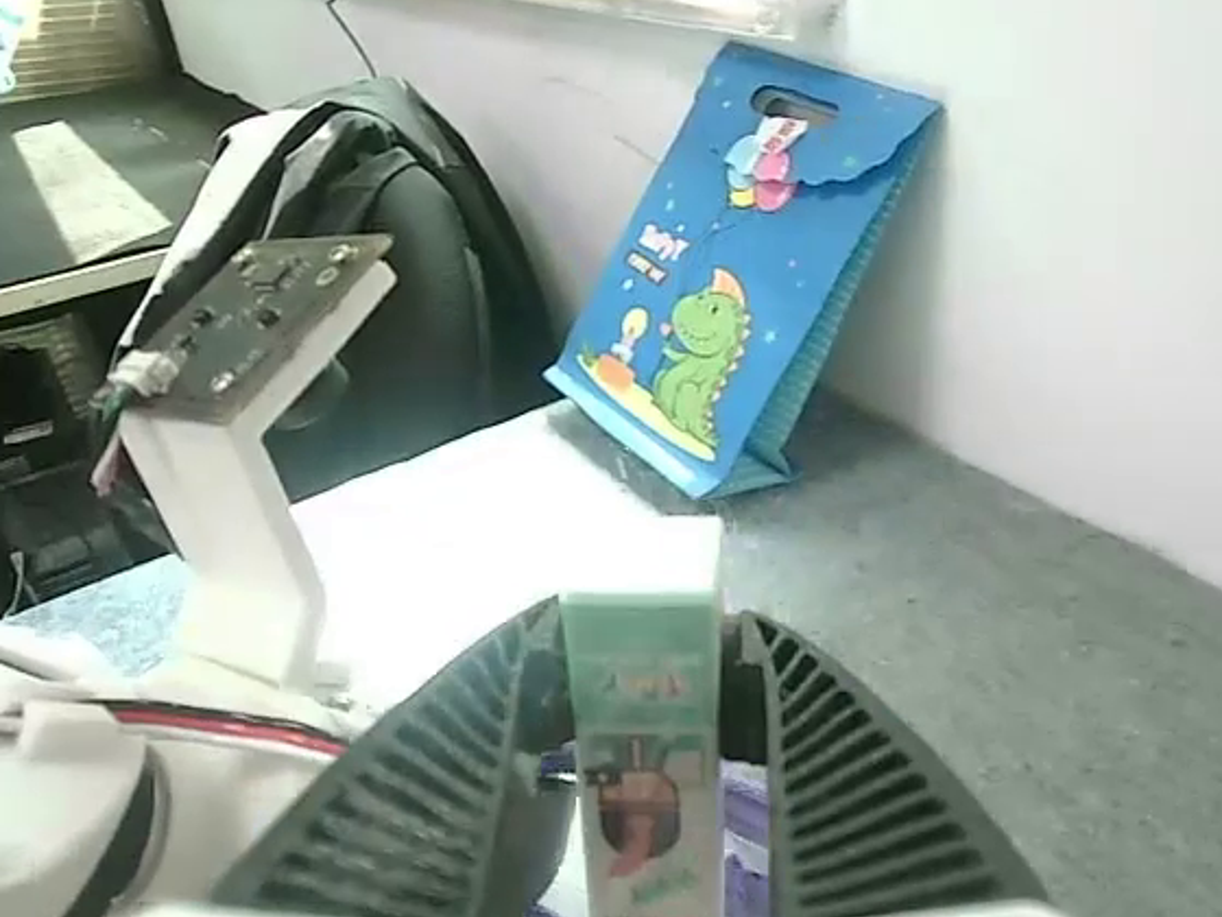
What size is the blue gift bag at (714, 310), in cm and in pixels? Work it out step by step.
Physical size: about 26.2 cm
Edge pixels: (649, 465), (818, 67)
Apparent size = sqrt((818 - 649)^2 + (465 - 67)^2) = 432 px
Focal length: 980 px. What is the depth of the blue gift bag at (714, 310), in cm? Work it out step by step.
Distance from the camera = focal length * physical size / apparent size = 980 * 26.2 / 432 = 59.4 cm
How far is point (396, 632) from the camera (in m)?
0.53
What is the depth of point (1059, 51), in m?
0.48
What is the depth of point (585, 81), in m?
0.81
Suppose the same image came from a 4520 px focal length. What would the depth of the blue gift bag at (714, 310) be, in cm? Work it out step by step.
Distance from the camera = focal length * physical size / apparent size = 4520 * 26.2 / 432 = 274.1 cm
